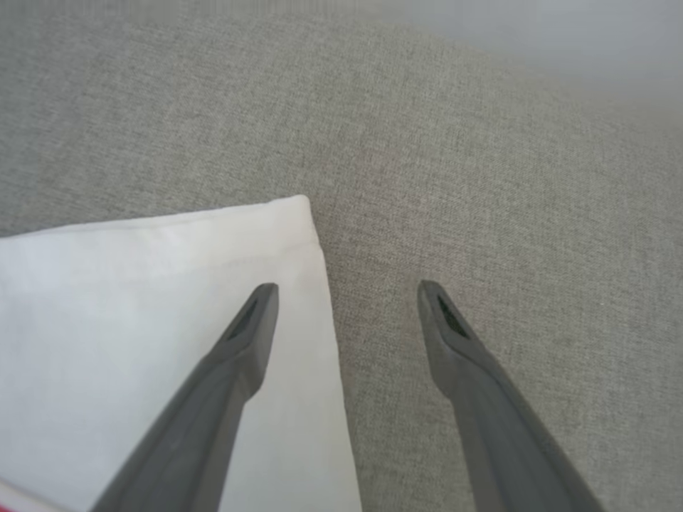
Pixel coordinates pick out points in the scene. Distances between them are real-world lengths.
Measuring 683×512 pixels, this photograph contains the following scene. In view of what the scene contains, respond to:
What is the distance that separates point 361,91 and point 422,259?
0.253 ft

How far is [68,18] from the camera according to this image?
15.2 cm

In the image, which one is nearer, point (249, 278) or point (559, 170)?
point (249, 278)

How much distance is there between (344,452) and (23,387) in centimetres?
9.9

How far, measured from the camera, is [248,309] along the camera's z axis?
97 millimetres

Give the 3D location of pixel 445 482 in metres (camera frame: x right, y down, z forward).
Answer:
(0.035, 0.076, 0.109)

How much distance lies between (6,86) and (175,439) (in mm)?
157

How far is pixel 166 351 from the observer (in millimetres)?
109

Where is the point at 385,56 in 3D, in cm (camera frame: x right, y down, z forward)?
(2.0, -9.0, 16.2)

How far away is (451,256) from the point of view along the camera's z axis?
0.133 metres

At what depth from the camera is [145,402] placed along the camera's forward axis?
10.4cm

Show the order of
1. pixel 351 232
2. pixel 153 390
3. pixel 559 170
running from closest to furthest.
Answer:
pixel 153 390, pixel 351 232, pixel 559 170

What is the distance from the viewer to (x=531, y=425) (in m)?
0.060

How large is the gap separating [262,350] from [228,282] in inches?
1.46

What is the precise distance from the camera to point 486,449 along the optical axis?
0.201ft

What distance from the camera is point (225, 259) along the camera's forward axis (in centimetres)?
12.2

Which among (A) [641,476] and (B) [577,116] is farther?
(B) [577,116]

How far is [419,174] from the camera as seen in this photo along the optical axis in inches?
5.60

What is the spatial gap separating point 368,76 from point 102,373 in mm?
150

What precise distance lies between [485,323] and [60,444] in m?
0.141

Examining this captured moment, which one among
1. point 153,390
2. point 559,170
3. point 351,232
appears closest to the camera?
point 153,390

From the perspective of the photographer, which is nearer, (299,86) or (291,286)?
(291,286)

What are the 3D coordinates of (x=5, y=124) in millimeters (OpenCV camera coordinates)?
(-123, -48, 132)
